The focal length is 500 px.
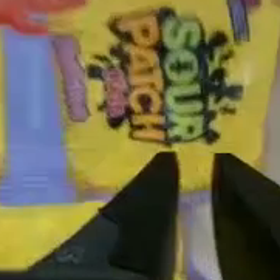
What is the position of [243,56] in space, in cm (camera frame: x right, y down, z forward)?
(2.7, -2.2, 12.8)

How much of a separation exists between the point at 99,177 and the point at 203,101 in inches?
1.46

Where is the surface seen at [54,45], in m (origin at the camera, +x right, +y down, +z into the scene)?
(-0.023, -0.025, 0.133)

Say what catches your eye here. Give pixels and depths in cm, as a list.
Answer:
- yellow packet [147,71]: 13.0 cm

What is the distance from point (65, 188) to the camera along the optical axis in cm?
14.8

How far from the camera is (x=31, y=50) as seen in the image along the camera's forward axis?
0.443 ft

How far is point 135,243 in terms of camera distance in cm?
6.8

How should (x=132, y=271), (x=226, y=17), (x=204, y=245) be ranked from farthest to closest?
(x=204, y=245) → (x=226, y=17) → (x=132, y=271)

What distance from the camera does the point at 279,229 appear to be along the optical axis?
7.2 cm

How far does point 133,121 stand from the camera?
13.6 centimetres

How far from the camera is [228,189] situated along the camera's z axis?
3.63 inches

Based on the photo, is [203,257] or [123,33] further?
[203,257]

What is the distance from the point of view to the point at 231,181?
9.0 centimetres

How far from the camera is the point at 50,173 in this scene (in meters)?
0.148

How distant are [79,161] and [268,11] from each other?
66mm
